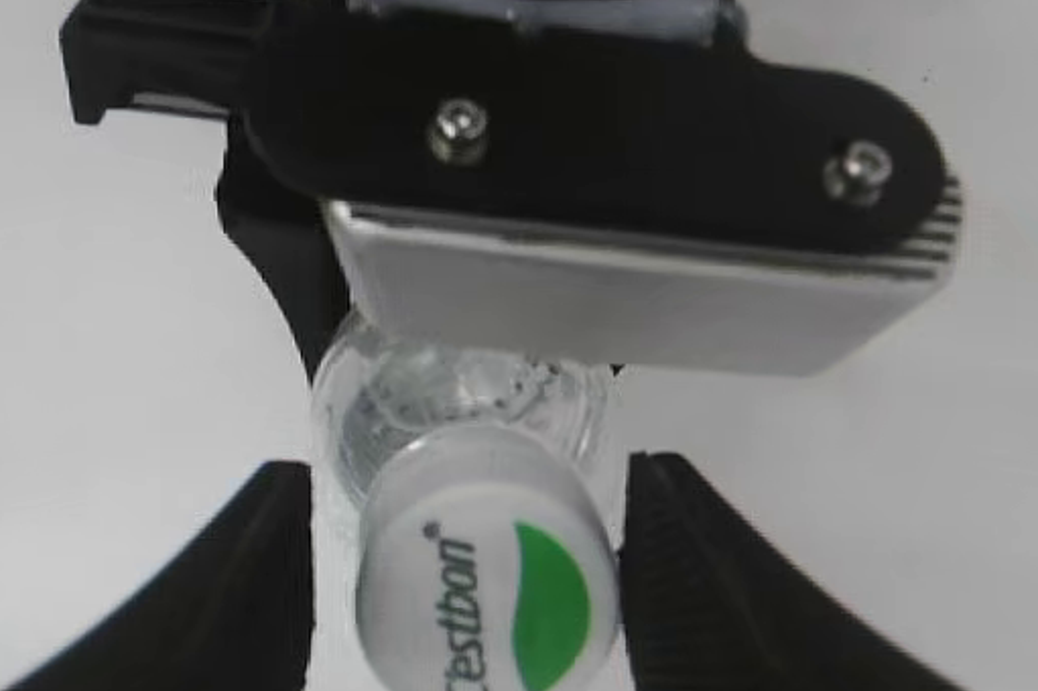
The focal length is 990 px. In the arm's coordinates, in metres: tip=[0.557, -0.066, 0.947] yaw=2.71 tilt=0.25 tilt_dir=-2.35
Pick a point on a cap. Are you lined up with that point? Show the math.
Cap: pixel (482, 580)
Going straight down, the gripper lands at: (472, 535)
Gap right in the picture ≈ 0.000 m
Gap up in the picture ≈ -0.002 m
Picture right, in the arm's axes = (cos(yaw), sin(yaw)) = (cos(2.71), sin(2.71)) = (-0.908, 0.418)
Picture up, in the arm's axes = (-sin(yaw), cos(yaw)) = (-0.418, -0.908)
Move = gap right × picture right + gap up × picture up = 0.000 × (-0.908, 0.418) + (-0.002) × (-0.418, -0.908) = (0.001, 0.002) m
New position = tip + move = (0.557, -0.066) + (0.001, 0.002) = (0.558, -0.064) m
Length of the move = √(0.001² + 0.002²) = 0.002 m
Lined up (within 0.02 m)? 0.002 < 0.02, so yes
